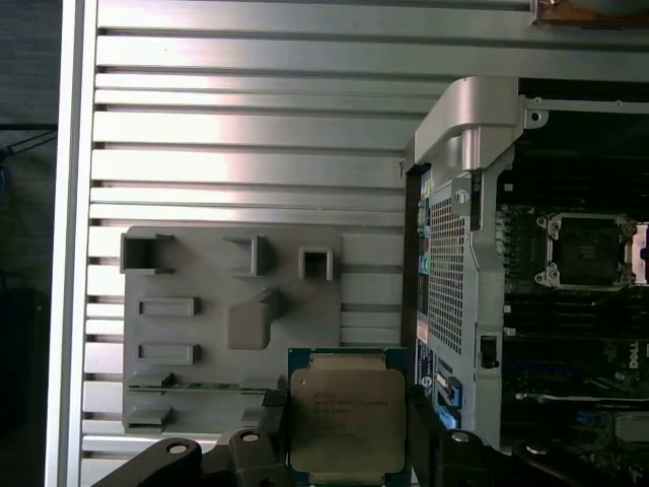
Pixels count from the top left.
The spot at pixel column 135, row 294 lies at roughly 40.5 centimeters from the camera.
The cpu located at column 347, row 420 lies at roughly 14.7 centimeters from the camera.
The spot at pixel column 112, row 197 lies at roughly 41.5 centimeters from the camera.
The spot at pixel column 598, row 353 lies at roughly 39.1 centimeters from the camera.
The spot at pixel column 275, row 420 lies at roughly 12.7 centimeters from the camera.
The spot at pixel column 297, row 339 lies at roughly 40.5 centimeters from the camera.
